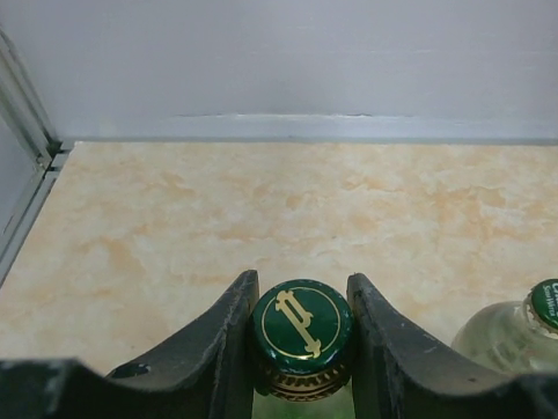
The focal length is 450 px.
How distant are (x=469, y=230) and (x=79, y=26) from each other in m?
0.445

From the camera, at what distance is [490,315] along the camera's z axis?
0.234 metres

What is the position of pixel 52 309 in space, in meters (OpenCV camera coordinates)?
(-0.197, 0.087, 0.398)

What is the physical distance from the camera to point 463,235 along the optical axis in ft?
1.384

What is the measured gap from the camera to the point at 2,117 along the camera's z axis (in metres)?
0.518

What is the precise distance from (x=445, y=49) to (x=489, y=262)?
22.6 centimetres

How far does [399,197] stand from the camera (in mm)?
458

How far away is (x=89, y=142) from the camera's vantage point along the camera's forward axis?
21.28 inches

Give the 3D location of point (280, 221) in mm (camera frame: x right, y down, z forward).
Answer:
(2, 12, 447)

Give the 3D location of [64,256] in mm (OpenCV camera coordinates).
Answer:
(-203, 45, 435)

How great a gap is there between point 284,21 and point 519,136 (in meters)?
0.303

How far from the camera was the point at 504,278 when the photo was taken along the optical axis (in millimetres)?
388

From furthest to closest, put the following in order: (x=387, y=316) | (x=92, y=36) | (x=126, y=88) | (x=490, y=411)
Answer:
(x=126, y=88) → (x=92, y=36) → (x=387, y=316) → (x=490, y=411)

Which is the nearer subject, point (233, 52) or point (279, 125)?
point (233, 52)

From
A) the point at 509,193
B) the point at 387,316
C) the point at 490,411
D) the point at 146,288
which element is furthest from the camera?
the point at 509,193

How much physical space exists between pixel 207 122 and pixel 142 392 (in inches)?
21.12

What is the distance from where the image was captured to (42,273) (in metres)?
0.423

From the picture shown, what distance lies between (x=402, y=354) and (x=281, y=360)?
22 mm

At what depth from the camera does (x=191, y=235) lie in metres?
0.442

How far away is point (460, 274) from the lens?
1.293 ft

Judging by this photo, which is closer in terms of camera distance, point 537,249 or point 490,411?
point 490,411

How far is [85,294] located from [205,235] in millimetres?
118

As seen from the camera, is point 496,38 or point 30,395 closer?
point 30,395
